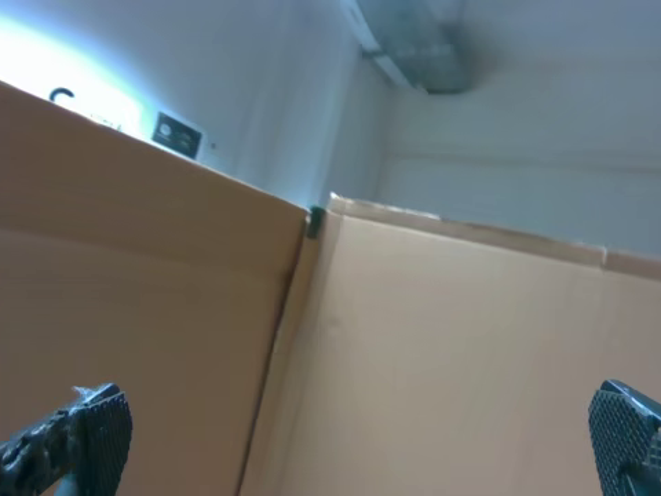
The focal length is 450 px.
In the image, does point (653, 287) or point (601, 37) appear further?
point (601, 37)

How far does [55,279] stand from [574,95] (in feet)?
7.01

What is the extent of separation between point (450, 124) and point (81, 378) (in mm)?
2073

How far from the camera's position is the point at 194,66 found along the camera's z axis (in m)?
1.93

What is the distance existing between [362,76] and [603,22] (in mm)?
1085

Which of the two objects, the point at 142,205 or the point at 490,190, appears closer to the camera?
the point at 142,205

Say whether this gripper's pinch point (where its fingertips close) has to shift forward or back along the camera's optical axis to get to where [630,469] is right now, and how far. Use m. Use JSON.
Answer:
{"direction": "back", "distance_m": 0.019}

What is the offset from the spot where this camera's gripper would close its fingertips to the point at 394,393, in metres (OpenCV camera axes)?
(0.110, 0.228, 0.704)

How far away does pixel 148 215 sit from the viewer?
0.59m

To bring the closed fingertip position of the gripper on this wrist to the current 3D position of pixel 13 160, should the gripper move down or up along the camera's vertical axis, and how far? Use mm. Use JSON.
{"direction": "up", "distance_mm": 121}

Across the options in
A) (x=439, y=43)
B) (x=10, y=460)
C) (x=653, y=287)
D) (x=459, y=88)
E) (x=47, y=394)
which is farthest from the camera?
(x=459, y=88)

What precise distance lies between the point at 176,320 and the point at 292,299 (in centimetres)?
24.5

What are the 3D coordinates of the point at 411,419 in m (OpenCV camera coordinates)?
(0.143, 0.302, 0.777)

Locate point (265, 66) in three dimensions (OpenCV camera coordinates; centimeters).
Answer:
(-31.3, -88.0, 219.9)

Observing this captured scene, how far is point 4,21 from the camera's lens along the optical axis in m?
1.44

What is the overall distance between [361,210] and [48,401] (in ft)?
1.91

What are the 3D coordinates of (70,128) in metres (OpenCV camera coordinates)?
(-0.278, -0.128, 0.500)

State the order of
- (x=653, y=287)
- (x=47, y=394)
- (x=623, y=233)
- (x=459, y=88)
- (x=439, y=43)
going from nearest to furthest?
1. (x=47, y=394)
2. (x=653, y=287)
3. (x=623, y=233)
4. (x=439, y=43)
5. (x=459, y=88)

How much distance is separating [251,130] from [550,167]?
1.41 meters

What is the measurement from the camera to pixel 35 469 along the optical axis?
0.07 metres

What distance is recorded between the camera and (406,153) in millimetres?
2354

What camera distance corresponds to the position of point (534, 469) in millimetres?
665

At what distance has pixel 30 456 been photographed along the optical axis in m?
0.07

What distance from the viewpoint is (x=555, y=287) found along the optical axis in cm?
68.8

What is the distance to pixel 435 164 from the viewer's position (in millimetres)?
2258

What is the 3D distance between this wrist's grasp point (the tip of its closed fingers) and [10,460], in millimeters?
59

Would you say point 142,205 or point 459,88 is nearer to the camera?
point 142,205
